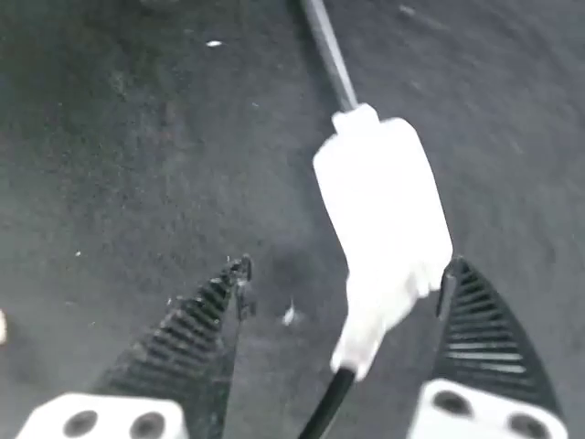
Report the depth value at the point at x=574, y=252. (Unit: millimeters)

about 149 mm

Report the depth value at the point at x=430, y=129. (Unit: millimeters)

about 131 mm

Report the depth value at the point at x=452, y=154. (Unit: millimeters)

about 134 mm

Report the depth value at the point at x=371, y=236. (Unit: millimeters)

about 134 mm

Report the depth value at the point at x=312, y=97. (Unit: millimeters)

about 130 mm

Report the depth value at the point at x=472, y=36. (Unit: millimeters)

about 117 mm

